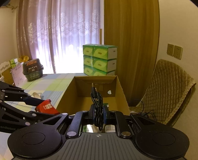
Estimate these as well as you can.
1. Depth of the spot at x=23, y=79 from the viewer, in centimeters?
118.6 centimetres
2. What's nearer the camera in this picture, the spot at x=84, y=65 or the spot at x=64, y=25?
the spot at x=84, y=65
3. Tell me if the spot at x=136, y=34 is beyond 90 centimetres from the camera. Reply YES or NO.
NO
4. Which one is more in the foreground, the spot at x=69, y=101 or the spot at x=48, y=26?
the spot at x=69, y=101
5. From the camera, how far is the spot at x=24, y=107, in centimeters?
41.3 centimetres
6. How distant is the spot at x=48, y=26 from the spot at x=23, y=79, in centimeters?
97.3 centimetres
